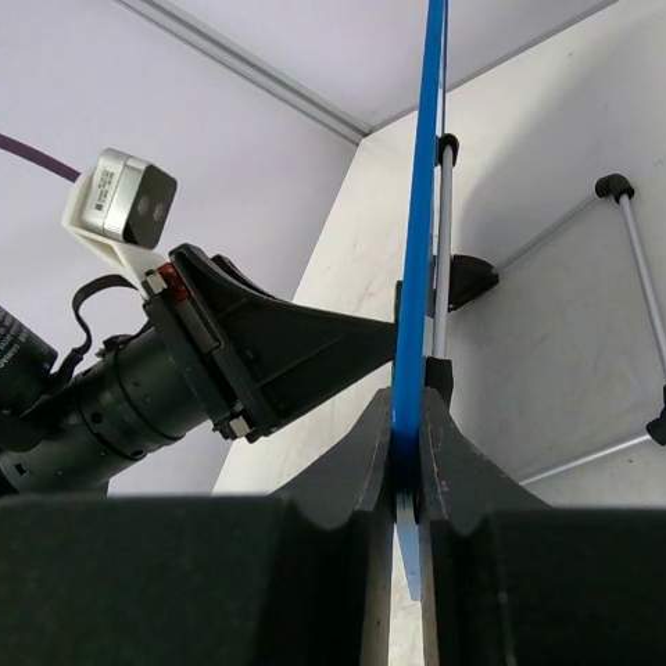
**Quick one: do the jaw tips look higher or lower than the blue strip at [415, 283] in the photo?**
The jaw tips are lower in the photo.

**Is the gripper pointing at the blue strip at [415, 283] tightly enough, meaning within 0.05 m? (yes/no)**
Yes

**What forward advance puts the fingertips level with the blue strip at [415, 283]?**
Roughly 1.0 cm ahead of the tips.

